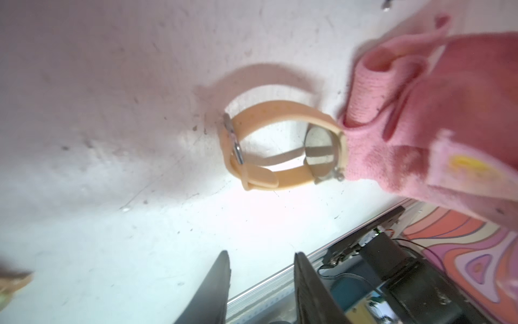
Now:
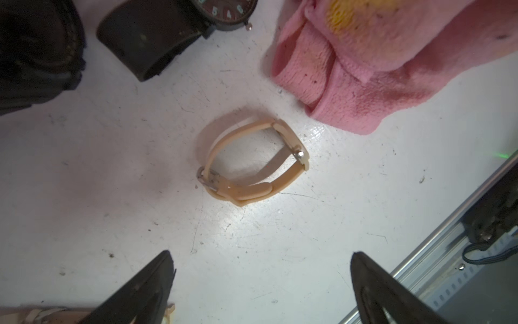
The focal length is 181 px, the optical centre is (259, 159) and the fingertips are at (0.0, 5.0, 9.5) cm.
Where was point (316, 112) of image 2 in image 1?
[351, 132]
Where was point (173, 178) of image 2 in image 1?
[175, 95]
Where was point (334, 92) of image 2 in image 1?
[373, 130]
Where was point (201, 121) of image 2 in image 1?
[266, 52]
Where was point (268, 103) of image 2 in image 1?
[325, 94]
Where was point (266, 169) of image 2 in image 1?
[275, 157]
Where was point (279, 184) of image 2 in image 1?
[285, 182]
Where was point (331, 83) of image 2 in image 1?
[377, 122]
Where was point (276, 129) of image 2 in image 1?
[341, 141]
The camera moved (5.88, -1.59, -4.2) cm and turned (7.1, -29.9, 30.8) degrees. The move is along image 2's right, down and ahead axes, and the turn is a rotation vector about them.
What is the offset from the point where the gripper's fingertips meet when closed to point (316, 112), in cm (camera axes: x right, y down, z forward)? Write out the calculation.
In image 1: (351, 132)
Lens distortion: small
Corrected for the turn = (351, 132) rotated by (-7.1, 29.9, -30.8) degrees = (476, 49)
Disparity in x = 476 - 316 = 160 px
Pixels from centre = 476 - 259 = 217 px
Depth = (focal length * move right - pixels from centre * move ahead) / disparity = (181 * 5.88 - 217 * (-4.2)) / 160 = (1064.28 - (-911.4)) / 160 = 1975.68 / 160 = 12.3 cm
Right of the camera ~ 3.9 cm
Down from the camera ~ -3.0 cm
Offset = (right, down, depth) - fingertips = (3.9, -3.0, 12.3) - (0.0, 5.0, 9.5) = (3.9, -8.0, 2.8) cm
Is that point where the fingertips would close? no
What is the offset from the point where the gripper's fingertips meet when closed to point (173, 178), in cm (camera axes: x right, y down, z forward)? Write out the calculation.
In image 1: (175, 95)
Lens distortion: small
Corrected for the turn = (175, 95) rotated by (-7.1, 29.9, -30.8) degrees = (260, 146)
Disparity in x = 260 - 173 = 87 px
Pixels from centre = 260 - 259 = 1 px
Depth = (focal length * move right - pixels from centre * move ahead) / disparity = (181 * 5.88 - 1 * (-4.2)) / 87 = (1064.28 - (-4.2)) / 87 = 1068.48 / 87 = 12.3 cm
Right of the camera = (x - centre x) * depth / focal length = (173 - 259) * 12.3 / 181 = -5.8 cm
Down from the camera = (y - centre y) * depth / focal length = (178 - 159) * 12.3 / 181 = 1.3 cm
Offset = (right, down, depth) - fingertips = (-5.8, 1.3, 12.3) - (0.0, 5.0, 9.5) = (-5.8, -3.7, 2.8) cm
Is that point where the fingertips would close? no
